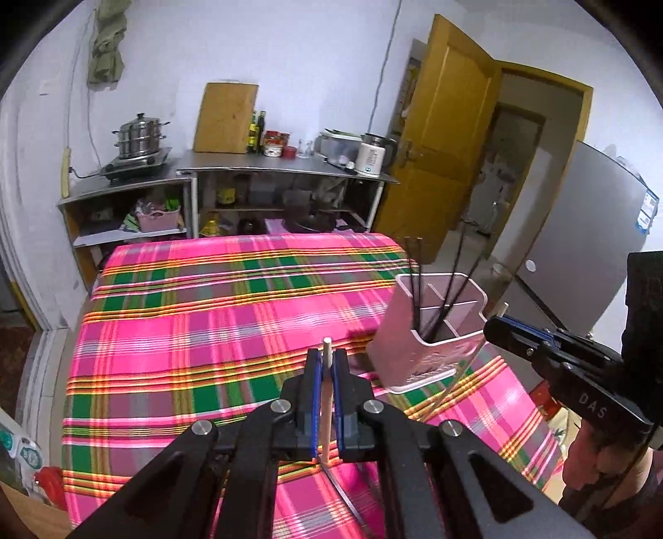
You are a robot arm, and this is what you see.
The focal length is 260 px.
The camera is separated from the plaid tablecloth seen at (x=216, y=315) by 378 millimeters.
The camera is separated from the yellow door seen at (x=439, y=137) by 1360 millimeters.
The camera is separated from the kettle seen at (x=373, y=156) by 1218 millimeters.
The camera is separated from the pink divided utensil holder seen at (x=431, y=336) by 337 millimeters.
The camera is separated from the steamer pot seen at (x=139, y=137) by 783 millimeters.
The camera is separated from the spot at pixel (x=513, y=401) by 349 millimeters.
